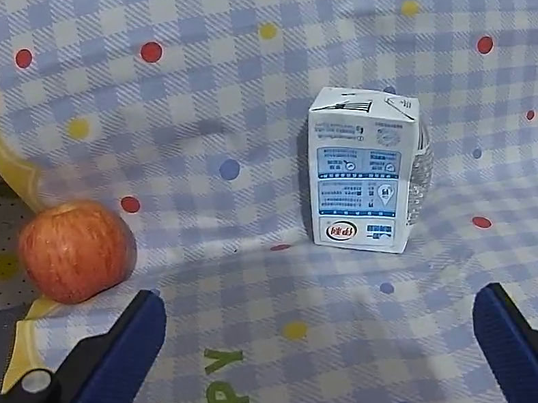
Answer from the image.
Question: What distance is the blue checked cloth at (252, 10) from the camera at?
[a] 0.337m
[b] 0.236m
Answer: [b] 0.236m

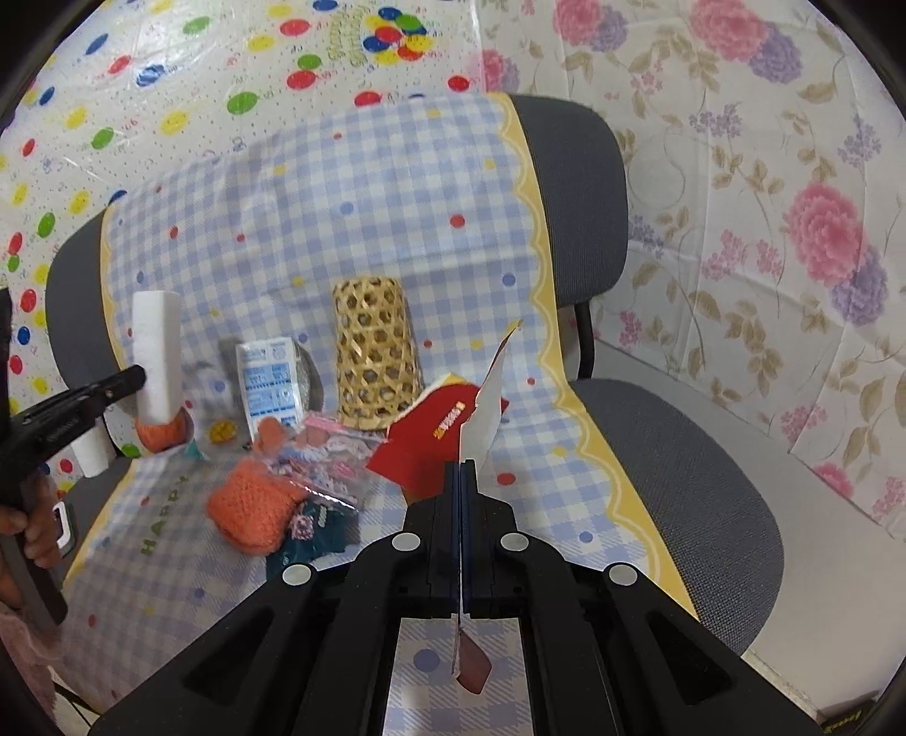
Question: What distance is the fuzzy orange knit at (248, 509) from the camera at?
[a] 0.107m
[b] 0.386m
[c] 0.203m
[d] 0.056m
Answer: [c] 0.203m

